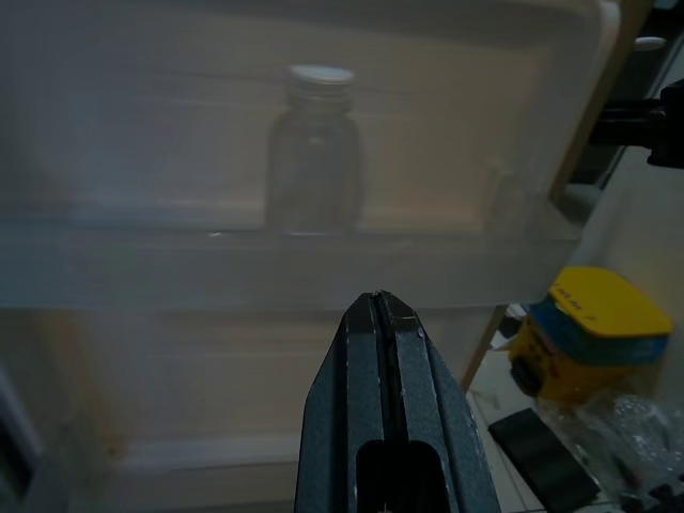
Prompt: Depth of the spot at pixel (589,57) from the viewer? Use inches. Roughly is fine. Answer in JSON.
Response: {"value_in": 10}

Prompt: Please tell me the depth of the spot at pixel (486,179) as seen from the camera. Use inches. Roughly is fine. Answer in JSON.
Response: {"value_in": 13}

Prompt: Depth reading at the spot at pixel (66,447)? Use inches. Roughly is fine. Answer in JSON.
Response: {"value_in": 17}

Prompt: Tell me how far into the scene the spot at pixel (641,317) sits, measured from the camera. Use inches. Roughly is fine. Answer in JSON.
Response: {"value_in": 35}

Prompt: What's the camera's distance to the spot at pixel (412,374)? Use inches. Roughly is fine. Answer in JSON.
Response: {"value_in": 3}

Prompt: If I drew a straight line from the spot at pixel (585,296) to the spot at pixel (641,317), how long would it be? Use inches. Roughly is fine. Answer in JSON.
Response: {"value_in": 5}

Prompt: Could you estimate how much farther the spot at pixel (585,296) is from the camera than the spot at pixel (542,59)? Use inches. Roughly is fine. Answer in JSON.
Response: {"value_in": 25}

